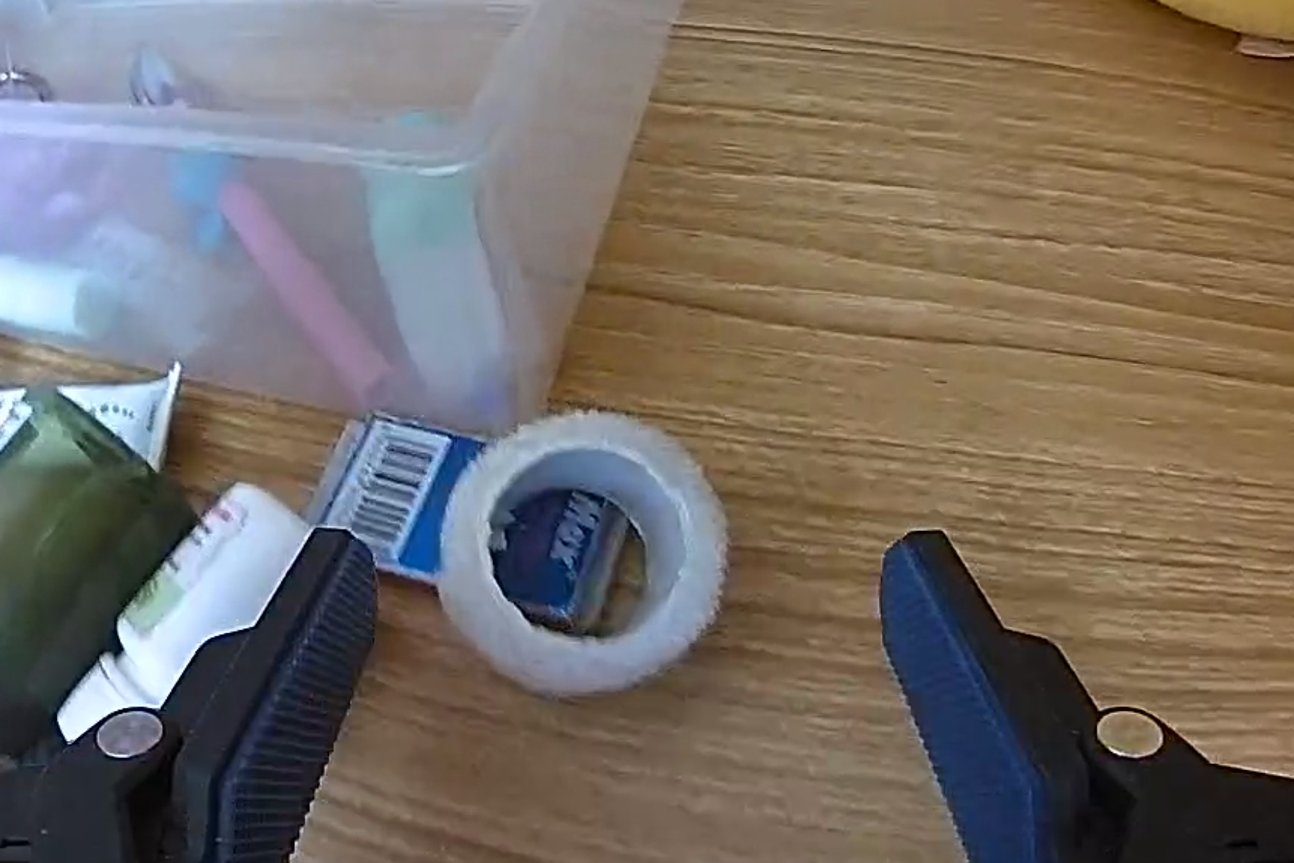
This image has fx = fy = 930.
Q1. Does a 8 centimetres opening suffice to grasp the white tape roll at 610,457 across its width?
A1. yes

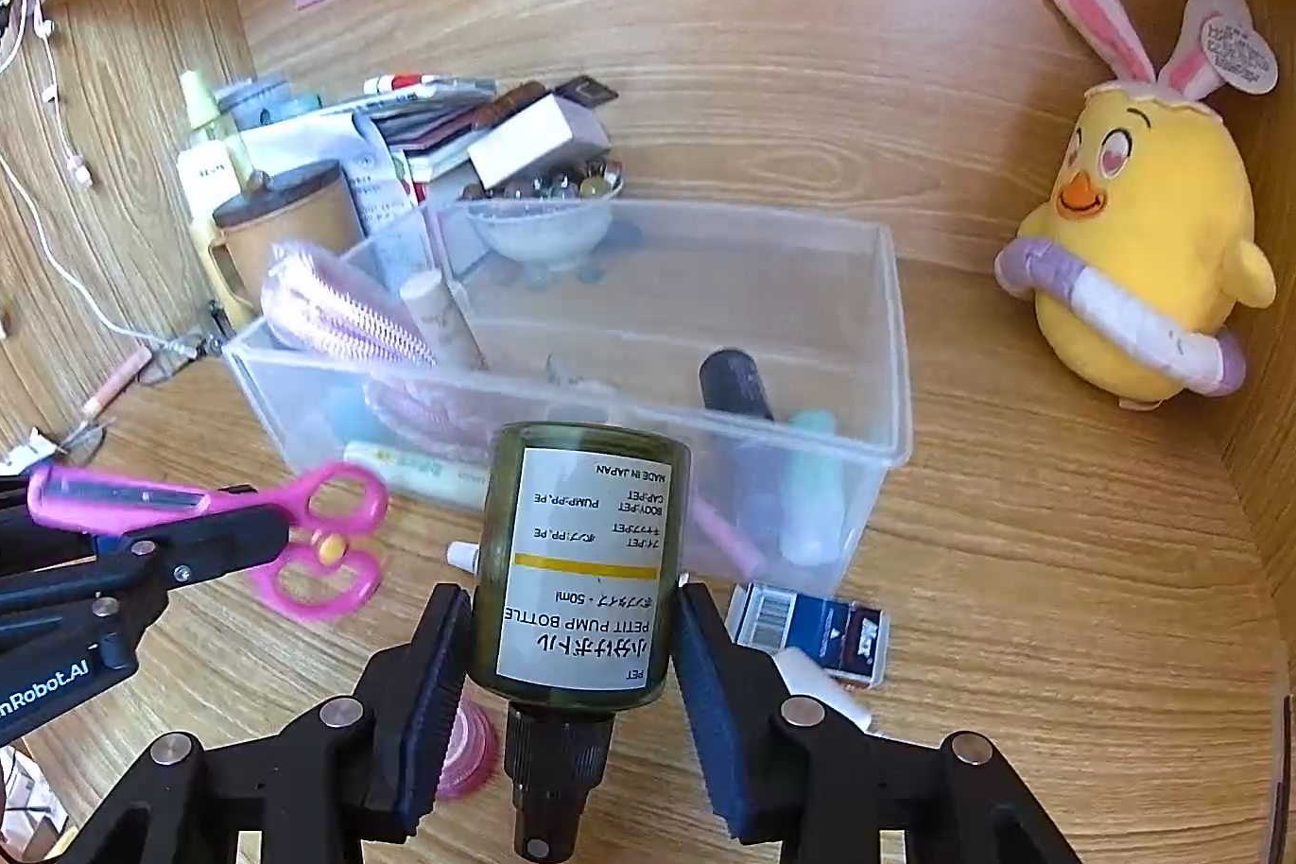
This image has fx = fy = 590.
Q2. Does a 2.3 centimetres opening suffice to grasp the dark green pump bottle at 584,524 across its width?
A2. no

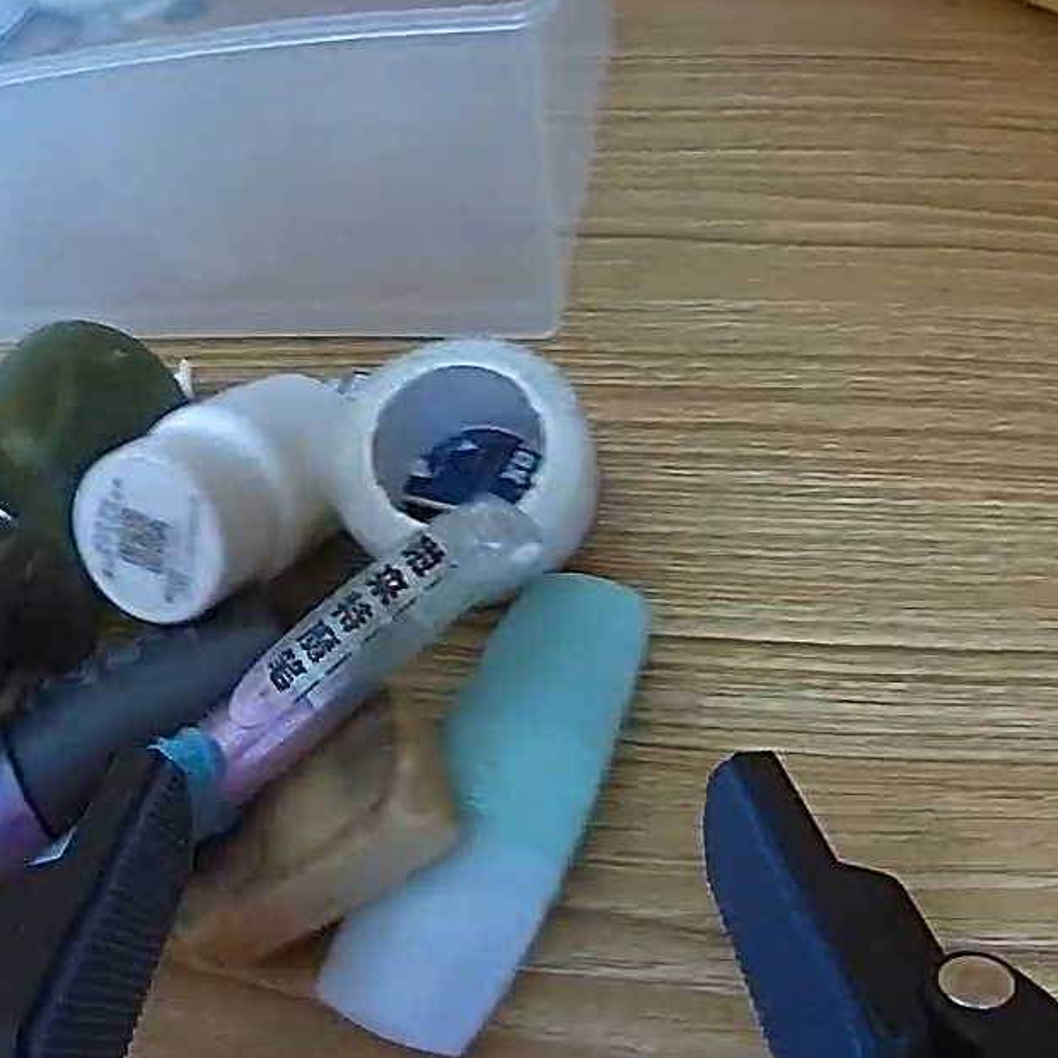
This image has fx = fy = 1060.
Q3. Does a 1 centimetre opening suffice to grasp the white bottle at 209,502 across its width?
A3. no

